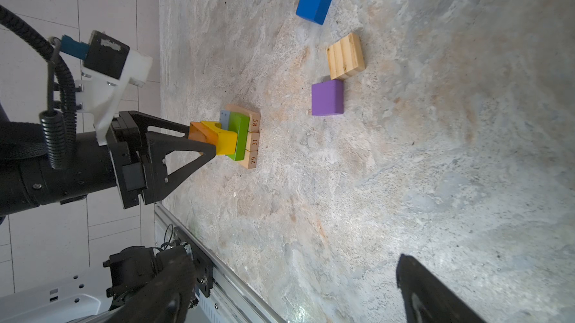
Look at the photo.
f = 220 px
gripper left of the ridged tan block at (x=345, y=55)?
a. Yes
b. No
a. Yes
To reach where the ridged tan block at (x=345, y=55) sits, must the yellow notched block at (x=226, y=141) move closer to the camera or farther from the camera?
a. farther
b. closer
b. closer
Keeping the ridged tan block at (x=345, y=55) where it is, which way must the yellow notched block at (x=226, y=141) be moved to reach it, right or left?
a. left
b. right
b. right
To reach the ridged tan block at (x=345, y=55) in this image, which way should the dark-blue cube at (x=313, y=3) go vertically?
a. up
b. down
b. down
The location of the dark-blue cube at (x=313, y=3): how do I move the yellow notched block at (x=226, y=141) there, using the camera's left/right, up/down and forward/back?
a. 110 millimeters right; 130 millimeters down; 70 millimeters back
b. 110 millimeters left; 130 millimeters up; 70 millimeters back
c. 110 millimeters left; 130 millimeters down; 70 millimeters back
d. 110 millimeters right; 130 millimeters up; 70 millimeters back
d. 110 millimeters right; 130 millimeters up; 70 millimeters back
